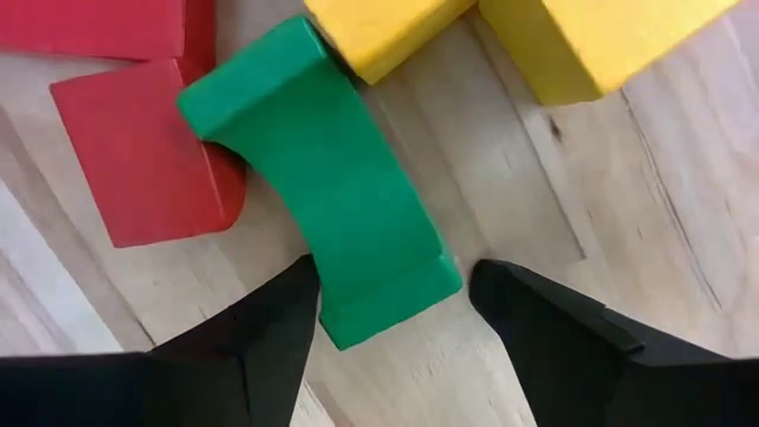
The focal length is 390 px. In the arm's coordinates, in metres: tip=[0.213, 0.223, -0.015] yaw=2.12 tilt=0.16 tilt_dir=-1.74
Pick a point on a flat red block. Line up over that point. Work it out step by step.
Flat red block: pixel (148, 154)
Spot straight below the gripper: (413, 278)
Error right in the image ≈ -0.059 m
Error up in the image ≈ 0.036 m
Image right, in the arm's axes = (cos(yaw), sin(yaw)) = (cos(2.12), sin(2.12)) = (-0.522, 0.853)
Image up, in the arm's axes = (-sin(yaw), cos(yaw)) = (-0.853, -0.522)
Move = error right · image right + error up · image up = -0.059 · (-0.522, 0.853) + 0.036 · (-0.853, -0.522) = (0.000, -0.069) m
Target = tip + move = (0.213, 0.223) + (0.000, -0.069) = (0.213, 0.154) m
Length of the move = √(0.000² + (-0.069)²) = 0.069 m
Lined up already (within 0.02 m)? 0.069 ≥ 0.02, so no
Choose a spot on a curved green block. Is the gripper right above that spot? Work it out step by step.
Curved green block: pixel (326, 178)
Spot straight below the gripper: (413, 278)
Error right in the image ≈ -0.019 m
Error up in the image ≈ 0.032 m
Image right, in the arm's axes = (cos(yaw), sin(yaw)) = (cos(2.12), sin(2.12)) = (-0.522, 0.853)
Image up, in the arm's axes = (-sin(yaw), cos(yaw)) = (-0.853, -0.522)
Move = error right · image right + error up · image up = -0.019 · (-0.522, 0.853) + 0.032 · (-0.853, -0.522) = (-0.017, -0.033) m
Target = tip + move = (0.213, 0.223) + (-0.017, -0.033) = (0.196, 0.190) m
Length of the move = √((-0.017)² + (-0.033)²) = 0.037 m
Lined up (within 0.02 m)? 0.037 ≥ 0.02, so no
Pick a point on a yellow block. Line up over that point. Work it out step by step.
Yellow block: pixel (380, 30)
Spot straight below the gripper: (413, 278)
Error right in the image ≈ -0.005 m
Error up in the image ≈ 0.058 m
Image right, in the arm's axes = (cos(yaw), sin(yaw)) = (cos(2.12), sin(2.12)) = (-0.522, 0.853)
Image up, in the arm's axes = (-sin(yaw), cos(yaw)) = (-0.853, -0.522)
Move = error right · image right + error up · image up = -0.005 · (-0.522, 0.853) + 0.058 · (-0.853, -0.522) = (-0.047, -0.035) m
Target = tip + move = (0.213, 0.223) + (-0.047, -0.035) = (0.166, 0.188) m
Length of the move = √((-0.047)² + (-0.035)²) = 0.059 m
Lined up already (within 0.02 m)? 0.059 ≥ 0.02, so no
